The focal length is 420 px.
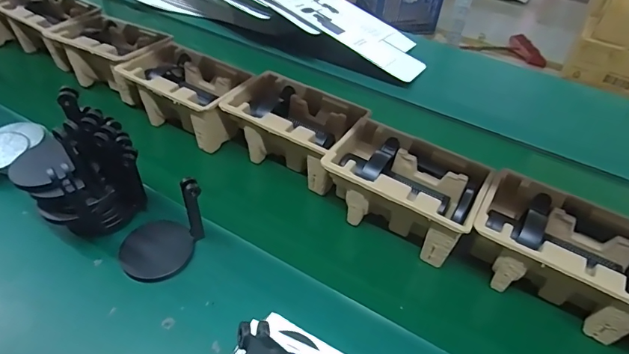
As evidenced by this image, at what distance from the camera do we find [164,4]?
1.221 meters

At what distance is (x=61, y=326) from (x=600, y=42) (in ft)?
6.067

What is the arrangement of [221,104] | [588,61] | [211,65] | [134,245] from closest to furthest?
[134,245] < [221,104] < [211,65] < [588,61]

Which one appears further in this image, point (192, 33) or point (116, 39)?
point (192, 33)

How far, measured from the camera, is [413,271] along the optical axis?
2.085 ft

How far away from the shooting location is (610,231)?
55.5 cm

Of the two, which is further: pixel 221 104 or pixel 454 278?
pixel 221 104

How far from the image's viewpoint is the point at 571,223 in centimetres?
56.4

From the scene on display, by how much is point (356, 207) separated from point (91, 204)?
37.3 cm

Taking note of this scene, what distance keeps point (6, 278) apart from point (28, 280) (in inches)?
1.16

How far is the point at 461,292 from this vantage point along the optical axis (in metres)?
0.618

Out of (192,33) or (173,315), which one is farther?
(192,33)

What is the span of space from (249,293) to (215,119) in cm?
31.6

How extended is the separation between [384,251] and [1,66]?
1139 mm

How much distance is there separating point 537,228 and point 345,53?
66.7cm

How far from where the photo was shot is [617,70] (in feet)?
5.089

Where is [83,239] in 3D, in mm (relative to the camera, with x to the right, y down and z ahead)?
(-332, 90, 601)

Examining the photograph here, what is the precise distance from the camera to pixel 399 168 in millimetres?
652

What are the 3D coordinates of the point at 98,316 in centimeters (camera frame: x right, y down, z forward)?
(-27.2, 17.5, 52.5)

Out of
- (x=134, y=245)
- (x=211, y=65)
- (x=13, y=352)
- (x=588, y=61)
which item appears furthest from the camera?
(x=588, y=61)

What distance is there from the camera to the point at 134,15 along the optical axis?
4.383 ft

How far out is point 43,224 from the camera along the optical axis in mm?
616

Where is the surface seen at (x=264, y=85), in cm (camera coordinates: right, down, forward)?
(-9.2, -16.8, 77.0)
